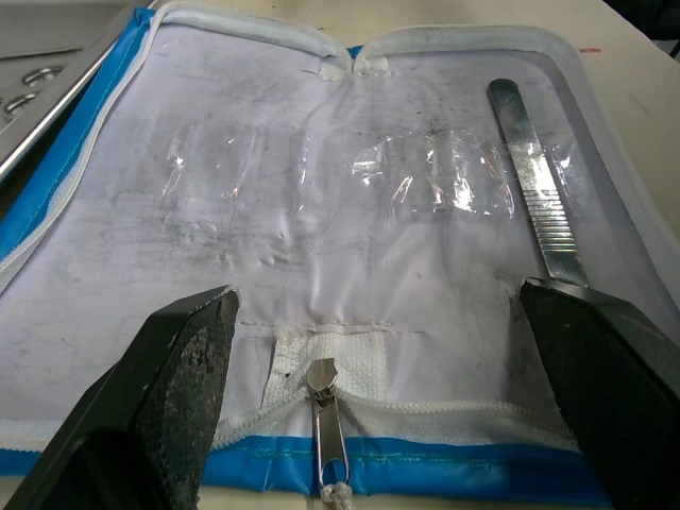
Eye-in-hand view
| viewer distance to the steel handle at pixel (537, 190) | 0.124 m. |
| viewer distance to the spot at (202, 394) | 0.074 m. |
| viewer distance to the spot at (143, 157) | 0.139 m. |
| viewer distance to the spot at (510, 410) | 0.085 m. |
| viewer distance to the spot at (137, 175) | 0.134 m. |
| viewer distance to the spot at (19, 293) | 0.109 m. |
